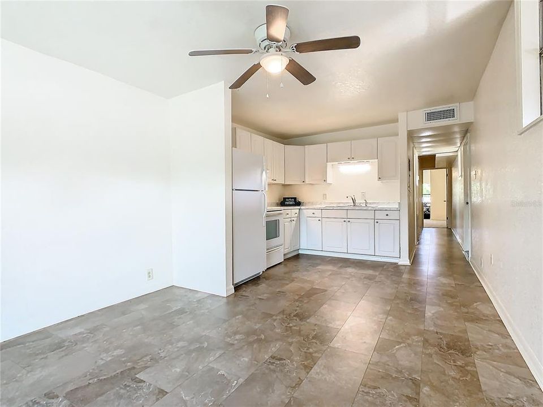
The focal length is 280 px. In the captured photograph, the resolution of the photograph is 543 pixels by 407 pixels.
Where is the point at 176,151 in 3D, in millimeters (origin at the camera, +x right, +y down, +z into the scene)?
(-1202, -657, 3506)

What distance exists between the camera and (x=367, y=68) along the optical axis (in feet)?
9.05

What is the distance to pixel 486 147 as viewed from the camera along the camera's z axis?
118 inches

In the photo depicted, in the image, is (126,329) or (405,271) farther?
(405,271)

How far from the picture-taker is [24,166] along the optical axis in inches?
90.1

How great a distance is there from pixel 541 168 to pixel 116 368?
2.85 m

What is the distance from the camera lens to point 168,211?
3527mm

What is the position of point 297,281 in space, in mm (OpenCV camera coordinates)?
(337, 1017, 3613)

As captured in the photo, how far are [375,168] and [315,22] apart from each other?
363cm

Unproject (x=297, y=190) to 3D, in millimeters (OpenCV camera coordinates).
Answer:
(569, -275, 5973)

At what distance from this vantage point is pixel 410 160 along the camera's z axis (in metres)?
5.08

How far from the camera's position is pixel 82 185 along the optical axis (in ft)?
8.78

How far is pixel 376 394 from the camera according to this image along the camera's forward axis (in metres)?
1.50

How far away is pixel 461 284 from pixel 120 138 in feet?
14.2

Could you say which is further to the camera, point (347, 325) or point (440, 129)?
point (440, 129)

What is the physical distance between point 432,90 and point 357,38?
7.29ft

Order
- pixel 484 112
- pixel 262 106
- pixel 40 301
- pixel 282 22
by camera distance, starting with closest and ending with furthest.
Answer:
pixel 282 22
pixel 40 301
pixel 484 112
pixel 262 106

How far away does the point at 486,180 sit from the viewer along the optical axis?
3000 mm

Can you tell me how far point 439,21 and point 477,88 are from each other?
1.79 metres

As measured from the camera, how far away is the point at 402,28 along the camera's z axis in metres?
2.12

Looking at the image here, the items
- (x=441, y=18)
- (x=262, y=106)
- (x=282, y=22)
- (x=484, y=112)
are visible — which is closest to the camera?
(x=282, y=22)

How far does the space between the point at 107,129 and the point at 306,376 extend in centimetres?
292

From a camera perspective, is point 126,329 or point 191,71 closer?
point 126,329
